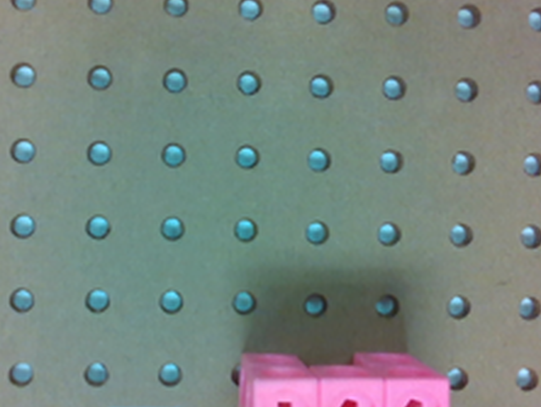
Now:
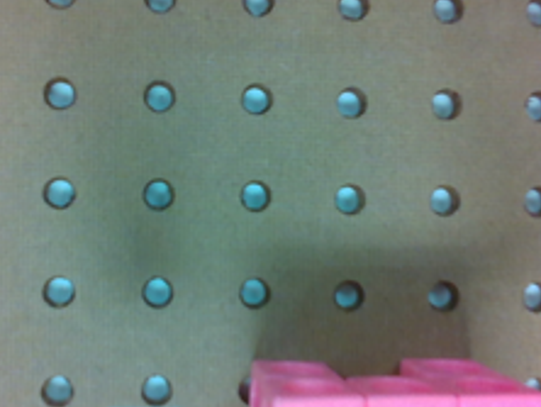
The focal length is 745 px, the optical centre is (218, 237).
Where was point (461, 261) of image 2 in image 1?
[401, 280]
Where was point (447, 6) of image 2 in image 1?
[393, 85]
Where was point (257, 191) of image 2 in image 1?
[247, 226]
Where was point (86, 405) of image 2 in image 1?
[117, 386]
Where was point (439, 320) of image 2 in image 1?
[384, 324]
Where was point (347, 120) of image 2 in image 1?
[315, 173]
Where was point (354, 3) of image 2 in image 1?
[322, 84]
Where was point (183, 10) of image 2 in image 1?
[192, 91]
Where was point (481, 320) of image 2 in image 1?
[416, 324]
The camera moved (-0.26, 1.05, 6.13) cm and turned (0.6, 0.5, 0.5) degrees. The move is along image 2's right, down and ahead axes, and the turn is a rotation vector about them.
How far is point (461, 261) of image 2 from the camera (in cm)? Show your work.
Same point in image 1: (401, 280)
Lens distortion: small
Without the rotation = (401, 280) rotated by (-0.6, -0.5, -0.5) degrees = (395, 286)
Disparity in x = 395 - 461 = -66 px
Pixels from centre = 395 - 218 = 177 px
Depth = (focal length * move right - pixels from centre * move ahead) / disparity = (745 * (-0.26) - 177 * 6.13) / (-66) = (-193.7 - 1085.01) / (-66) = -1278.71 / (-66) = 19.4 cm
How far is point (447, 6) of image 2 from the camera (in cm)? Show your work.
Same point in image 1: (393, 85)
Lens distortion: small
Without the rotation = (393, 85) rotated by (-0.6, -0.5, -0.5) degrees = (385, 92)
Disparity in y = 92 - 6 = 86 px
Pixels from centre = 92 - 237 = -145 px
Depth = (focal length * move down - pixels from centre * move ahead) / disparity = (745 * 1.05 - (-145) * 6.13) / 86 = (782.25 - (-888.85)) / 86 = 1671.1 / 86 = 19.4 cm
